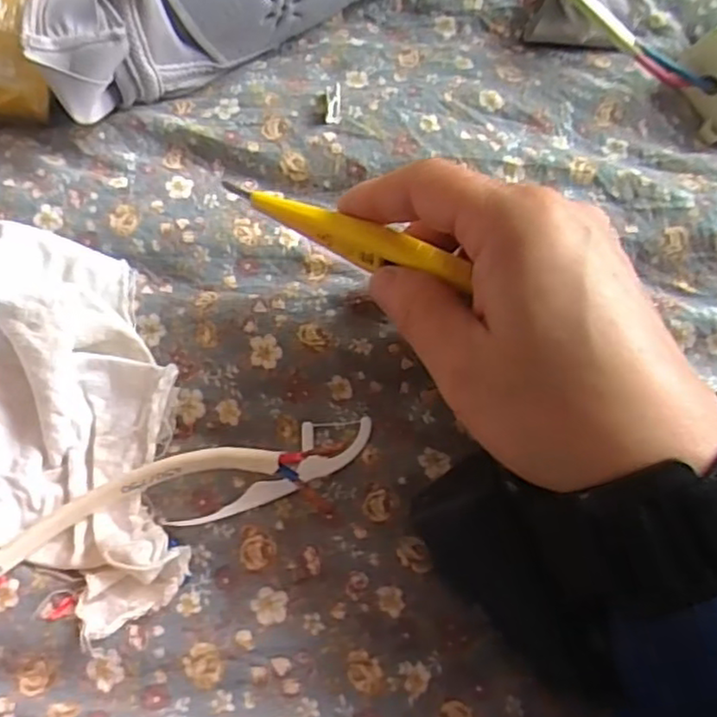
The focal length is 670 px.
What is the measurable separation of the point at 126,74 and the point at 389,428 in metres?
0.183

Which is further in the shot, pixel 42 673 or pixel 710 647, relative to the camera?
pixel 42 673

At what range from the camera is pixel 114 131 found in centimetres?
29.6

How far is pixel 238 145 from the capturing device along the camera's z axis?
0.288 meters

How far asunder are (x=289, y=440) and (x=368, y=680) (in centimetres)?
8.5

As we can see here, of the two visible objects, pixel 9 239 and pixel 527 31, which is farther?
pixel 527 31

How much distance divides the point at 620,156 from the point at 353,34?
14.0cm

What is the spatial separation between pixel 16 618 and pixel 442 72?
0.904ft

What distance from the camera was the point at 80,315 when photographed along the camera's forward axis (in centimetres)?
24.7

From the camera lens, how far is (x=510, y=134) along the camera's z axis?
295 mm

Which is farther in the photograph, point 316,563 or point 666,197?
point 666,197

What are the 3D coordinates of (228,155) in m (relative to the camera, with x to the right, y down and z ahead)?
(-0.056, -0.088, 0.290)

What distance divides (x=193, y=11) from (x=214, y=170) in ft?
0.213

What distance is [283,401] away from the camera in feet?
0.833

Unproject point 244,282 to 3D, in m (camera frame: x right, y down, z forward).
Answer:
(-0.046, -0.031, 0.272)

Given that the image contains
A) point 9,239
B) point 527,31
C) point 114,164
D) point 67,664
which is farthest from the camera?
point 527,31

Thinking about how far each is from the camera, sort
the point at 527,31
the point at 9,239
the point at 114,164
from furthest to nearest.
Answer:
1. the point at 527,31
2. the point at 114,164
3. the point at 9,239

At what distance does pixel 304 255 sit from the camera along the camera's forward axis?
0.897ft

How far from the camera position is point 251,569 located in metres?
0.224

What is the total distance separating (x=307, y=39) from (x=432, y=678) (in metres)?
0.283

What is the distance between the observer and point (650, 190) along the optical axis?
11.07 inches

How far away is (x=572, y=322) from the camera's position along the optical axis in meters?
0.172

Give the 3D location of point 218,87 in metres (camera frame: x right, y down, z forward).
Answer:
(-0.065, -0.125, 0.311)
